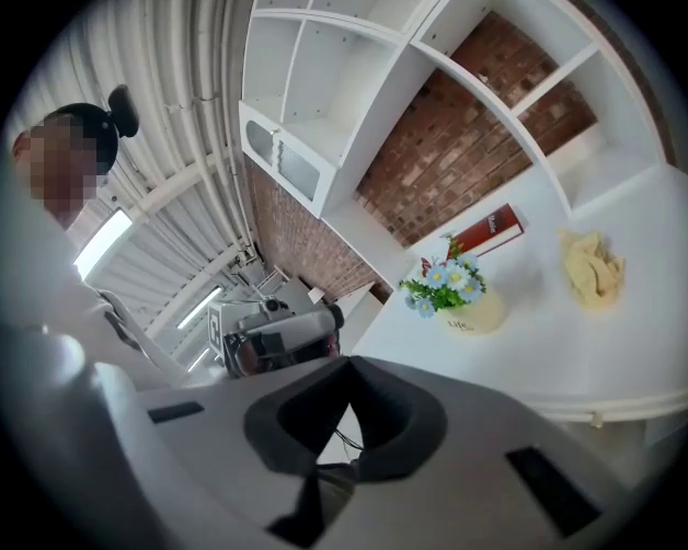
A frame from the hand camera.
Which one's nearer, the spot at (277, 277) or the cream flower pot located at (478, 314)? Closer: the cream flower pot located at (478, 314)
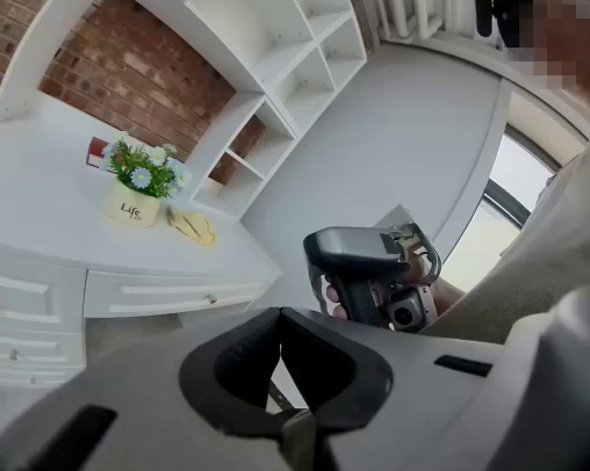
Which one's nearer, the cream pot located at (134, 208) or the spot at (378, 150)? Closer: the cream pot located at (134, 208)
